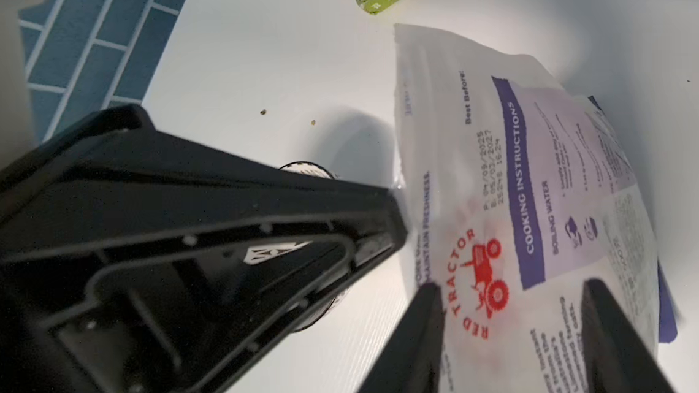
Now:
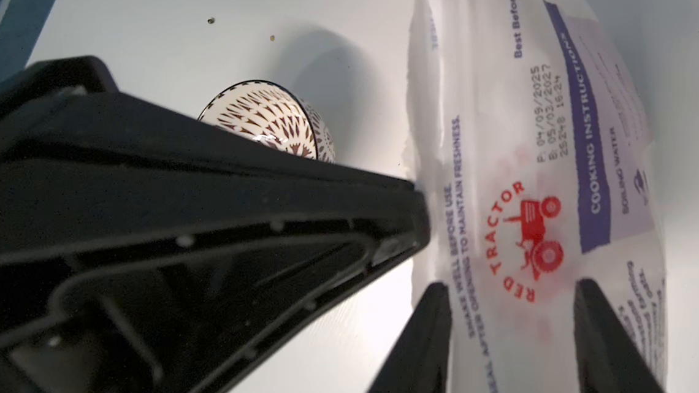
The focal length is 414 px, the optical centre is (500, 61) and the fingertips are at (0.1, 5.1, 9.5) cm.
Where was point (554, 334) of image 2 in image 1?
[504, 367]
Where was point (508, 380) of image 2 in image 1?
out of view
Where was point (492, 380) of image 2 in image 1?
out of view
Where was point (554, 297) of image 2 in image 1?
[503, 333]
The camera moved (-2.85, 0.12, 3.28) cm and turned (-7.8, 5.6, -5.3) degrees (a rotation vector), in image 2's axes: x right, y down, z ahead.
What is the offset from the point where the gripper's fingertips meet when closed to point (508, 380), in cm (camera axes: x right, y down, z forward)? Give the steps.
Match in image 1: out of view, so can't triangulate
Estimated depth ≈ 9.3 cm
Right of the camera ≈ 0.2 cm
Down from the camera ≈ 6.7 cm
Offset = (right, down, depth) - fingertips = (0.2, 6.7, 9.3) - (0.1, 5.1, 9.5) = (0.1, 1.6, -0.2) cm
Between the fingers? maybe
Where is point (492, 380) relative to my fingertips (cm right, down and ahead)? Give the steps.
Match in image 1: out of view, so can't triangulate
Estimated depth ≈ 9.1 cm
Right of the camera ≈ -0.2 cm
Down from the camera ≈ 6.6 cm
Offset = (right, down, depth) - fingertips = (-0.2, 6.6, 9.1) - (0.1, 5.1, 9.5) = (-0.3, 1.5, -0.4) cm
Between the fingers? maybe
